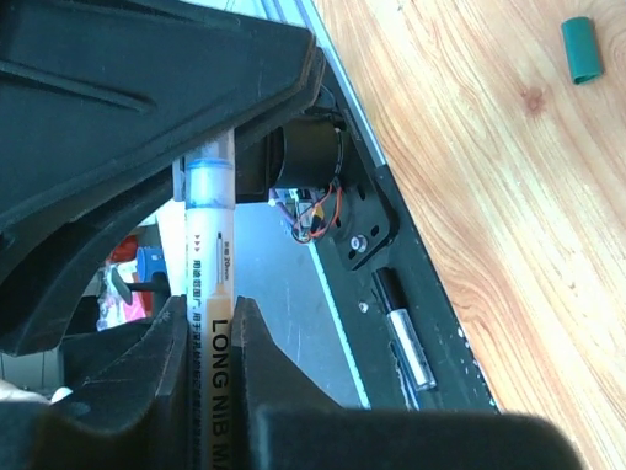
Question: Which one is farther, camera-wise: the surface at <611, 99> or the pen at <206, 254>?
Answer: the surface at <611, 99>

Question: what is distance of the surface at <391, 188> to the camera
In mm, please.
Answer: 405 millimeters

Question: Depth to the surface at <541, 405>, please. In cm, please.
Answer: 31 centimeters

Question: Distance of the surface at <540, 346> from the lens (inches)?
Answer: 12 inches

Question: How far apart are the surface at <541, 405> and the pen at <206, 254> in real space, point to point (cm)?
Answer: 25 centimeters

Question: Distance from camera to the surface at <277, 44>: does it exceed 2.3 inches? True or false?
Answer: true

